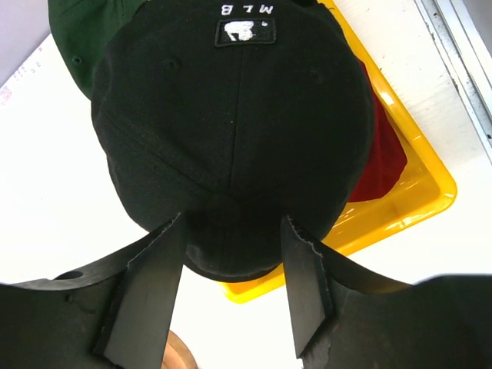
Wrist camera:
**Question:** Someone who gets it wrong says the red hat at (x=380, y=166) is on which side of the gripper in the camera view, right or left?
**Answer:** left

**Question:** If the camera rolled a full turn around its lens axis, which side of the image would the red hat at (x=380, y=166) be on, left or right?
**Answer:** right

